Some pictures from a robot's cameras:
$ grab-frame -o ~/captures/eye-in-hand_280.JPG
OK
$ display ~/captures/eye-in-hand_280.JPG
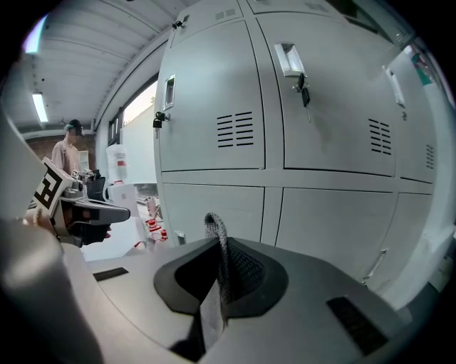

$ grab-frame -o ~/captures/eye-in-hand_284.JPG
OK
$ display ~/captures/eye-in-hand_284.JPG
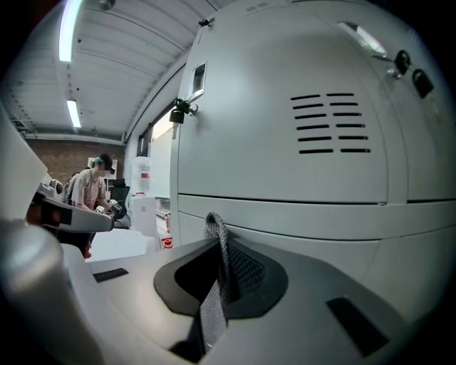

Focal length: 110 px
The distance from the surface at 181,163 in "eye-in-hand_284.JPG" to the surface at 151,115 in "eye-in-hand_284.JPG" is 307cm.
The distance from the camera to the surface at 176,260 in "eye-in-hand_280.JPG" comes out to 6cm.
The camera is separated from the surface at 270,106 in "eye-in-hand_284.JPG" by 9cm.
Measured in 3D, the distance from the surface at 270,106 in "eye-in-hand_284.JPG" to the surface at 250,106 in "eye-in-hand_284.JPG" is 2cm.
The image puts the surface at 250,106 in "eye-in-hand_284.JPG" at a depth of 10cm.
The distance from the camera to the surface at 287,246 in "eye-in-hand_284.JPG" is 8cm.
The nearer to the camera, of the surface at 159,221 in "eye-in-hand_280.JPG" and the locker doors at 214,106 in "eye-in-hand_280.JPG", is the locker doors at 214,106 in "eye-in-hand_280.JPG".
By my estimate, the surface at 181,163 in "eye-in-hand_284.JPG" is 17cm from the camera.
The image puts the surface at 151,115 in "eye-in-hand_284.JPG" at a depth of 206cm.
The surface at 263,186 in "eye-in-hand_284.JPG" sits 10cm from the camera.
